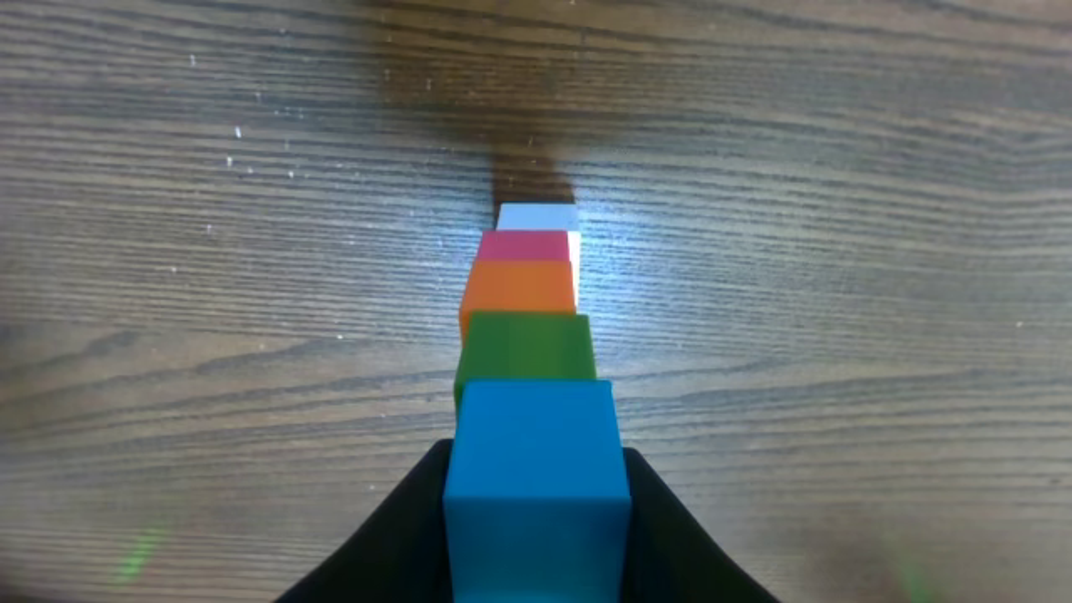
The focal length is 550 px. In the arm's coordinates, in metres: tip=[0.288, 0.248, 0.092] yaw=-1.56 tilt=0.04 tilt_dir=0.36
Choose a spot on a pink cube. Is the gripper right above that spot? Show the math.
Pink cube: at (523, 247)
Going straight down, the gripper lands at: (535, 475)
Offset right in the image ≈ -0.005 m
Offset up in the image ≈ 0.022 m
Image right, in the arm's axes = (cos(yaw), sin(yaw)) = (cos(-1.56), sin(-1.56)) = (0.011, -1.000)
Image up, in the arm's axes = (-sin(yaw), cos(yaw)) = (1.000, 0.011)
Move = offset right × image right + offset up × image up = -0.005 × (0.011, -1.000) + 0.022 × (1.000, 0.011) = (0.022, 0.005) m
Goal = tip + move = (0.288, 0.248) + (0.022, 0.005) = (0.310, 0.253) m
Length of the move = √(0.022² + 0.005²) = 0.023 m
Lined up (within 0.02 m)? 0.023 ≥ 0.02, so no
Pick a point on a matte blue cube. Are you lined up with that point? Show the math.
Matte blue cube: at (536, 439)
Going straight down, the gripper lands at: (535, 475)
Offset right in the image ≈ 0.000 m
Offset up in the image ≈ 0.017 m
Image right, in the arm's axes = (cos(yaw), sin(yaw)) = (cos(-1.56), sin(-1.56)) = (0.011, -1.000)
Image up, in the arm's axes = (-sin(yaw), cos(yaw)) = (1.000, 0.011)
Move = offset right × image right + offset up × image up = 0.000 × (0.011, -1.000) + 0.017 × (1.000, 0.011) = (0.017, 0.000) m
Goal = tip + move = (0.288, 0.248) + (0.017, 0.000) = (0.305, 0.248) m
Length of the move = √(0.017² + 0.000²) = 0.017 m
Lined up (within 0.02 m)? 0.017 < 0.02, so yes
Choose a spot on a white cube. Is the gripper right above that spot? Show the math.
White cube: at (536, 216)
Going straight down, the gripper lands at: (535, 475)
Offset right in the image ≈ -0.003 m
Offset up in the image ≈ 0.018 m
Image right, in the arm's axes = (cos(yaw), sin(yaw)) = (cos(-1.56), sin(-1.56)) = (0.011, -1.000)
Image up, in the arm's axes = (-sin(yaw), cos(yaw)) = (1.000, 0.011)
Move = offset right × image right + offset up × image up = -0.003 × (0.011, -1.000) + 0.018 × (1.000, 0.011) = (0.018, 0.003) m
Goal = tip + move = (0.288, 0.248) + (0.018, 0.003) = (0.306, 0.251) m
Length of the move = √(0.018² + 0.003²) = 0.018 m
Lined up (within 0.02 m)? 0.018 < 0.02, so yes
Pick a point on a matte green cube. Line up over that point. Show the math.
Matte green cube: at (526, 349)
Going straight down, the gripper lands at: (535, 475)
Offset right in the image ≈ -0.002 m
Offset up in the image ≈ 0.017 m
Image right, in the arm's axes = (cos(yaw), sin(yaw)) = (cos(-1.56), sin(-1.56)) = (0.011, -1.000)
Image up, in the arm's axes = (-sin(yaw), cos(yaw)) = (1.000, 0.011)
Move = offset right × image right + offset up × image up = -0.002 × (0.011, -1.000) + 0.017 × (1.000, 0.011) = (0.017, 0.002) m
Goal = tip + move = (0.288, 0.248) + (0.017, 0.002) = (0.305, 0.250) m
Length of the move = √(0.017² + 0.002²) = 0.017 m
Lined up before the move (within 0.02 m)? 0.017 < 0.02, so yes
